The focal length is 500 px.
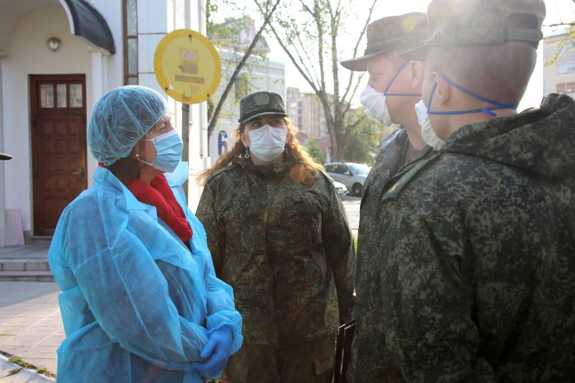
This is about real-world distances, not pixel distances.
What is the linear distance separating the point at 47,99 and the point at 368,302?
9880 mm

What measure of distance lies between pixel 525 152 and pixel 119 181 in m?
1.43

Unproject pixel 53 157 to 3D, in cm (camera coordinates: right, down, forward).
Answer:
(-466, -68, 998)

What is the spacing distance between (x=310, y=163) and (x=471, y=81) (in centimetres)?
190

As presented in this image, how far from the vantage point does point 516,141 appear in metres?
1.22

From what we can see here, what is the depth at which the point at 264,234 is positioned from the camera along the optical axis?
286 cm

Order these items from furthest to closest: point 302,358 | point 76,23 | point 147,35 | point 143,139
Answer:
point 147,35 > point 76,23 > point 302,358 > point 143,139

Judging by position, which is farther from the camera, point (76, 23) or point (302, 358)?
point (76, 23)

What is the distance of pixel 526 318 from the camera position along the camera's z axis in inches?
49.2

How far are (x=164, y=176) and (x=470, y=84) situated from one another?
1537mm

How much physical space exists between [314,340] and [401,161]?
1191 mm

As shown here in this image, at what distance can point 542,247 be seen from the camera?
1201 millimetres

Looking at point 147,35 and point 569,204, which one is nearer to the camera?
point 569,204

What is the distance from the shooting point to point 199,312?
204cm

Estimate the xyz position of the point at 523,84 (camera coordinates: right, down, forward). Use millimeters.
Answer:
(610, -277, 1296)

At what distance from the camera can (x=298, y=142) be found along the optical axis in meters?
3.39

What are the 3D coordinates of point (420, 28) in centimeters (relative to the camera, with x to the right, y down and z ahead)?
(60, -74, 227)

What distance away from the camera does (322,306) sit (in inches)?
112

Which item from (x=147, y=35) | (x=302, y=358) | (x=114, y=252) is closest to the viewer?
(x=114, y=252)

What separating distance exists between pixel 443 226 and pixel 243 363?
6.36ft

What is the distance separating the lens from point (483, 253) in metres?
1.19

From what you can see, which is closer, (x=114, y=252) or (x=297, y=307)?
(x=114, y=252)

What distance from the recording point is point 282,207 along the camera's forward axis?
114 inches
